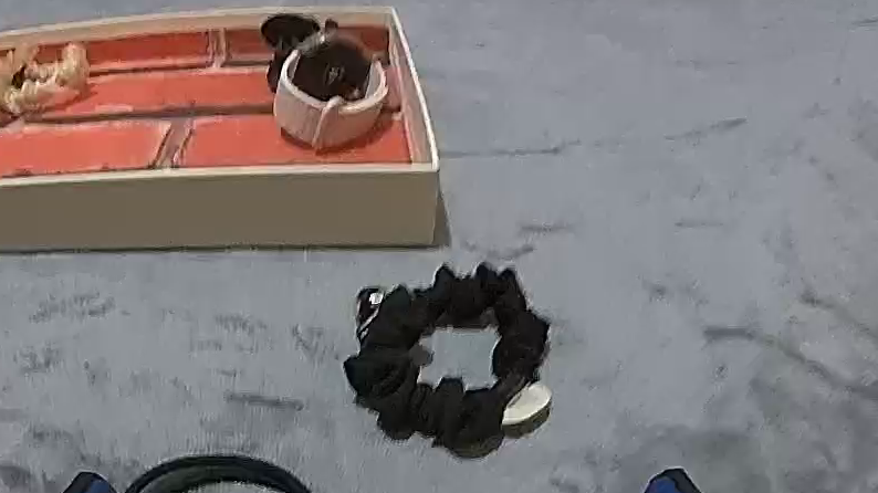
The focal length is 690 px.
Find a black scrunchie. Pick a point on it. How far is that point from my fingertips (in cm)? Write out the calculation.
Where the fingertips would meet: at (380, 482), depth ≈ 12.9 cm
Black scrunchie: at (457, 416), depth ≈ 18.8 cm
Ahead = object depth − fingertip depth = 18.8 − 12.9 = 5.9 cm
Right of the fingertips ≈ 2.2 cm
Down from the fingertips ≈ -0.2 cm
Total distance = √(ahead² + right² + down²) = √(5.9² + 2.2² + (-0.2)²) = 6.3 cm
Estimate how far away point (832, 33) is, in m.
0.449
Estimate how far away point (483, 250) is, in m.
0.269
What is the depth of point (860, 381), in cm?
20.4
